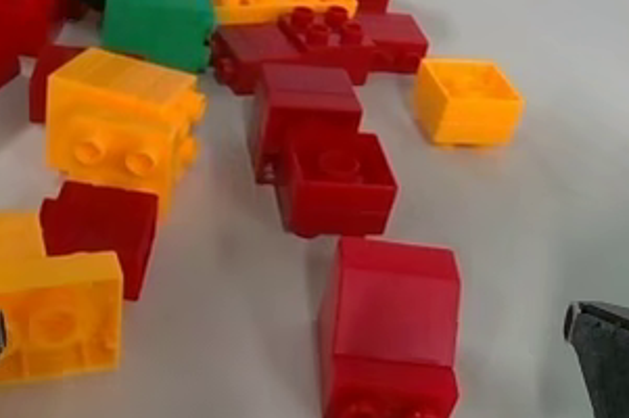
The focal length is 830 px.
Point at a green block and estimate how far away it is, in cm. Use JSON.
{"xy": [159, 7], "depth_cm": 28.9}
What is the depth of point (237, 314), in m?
0.227
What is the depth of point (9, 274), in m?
0.183
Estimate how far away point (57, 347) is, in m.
0.194
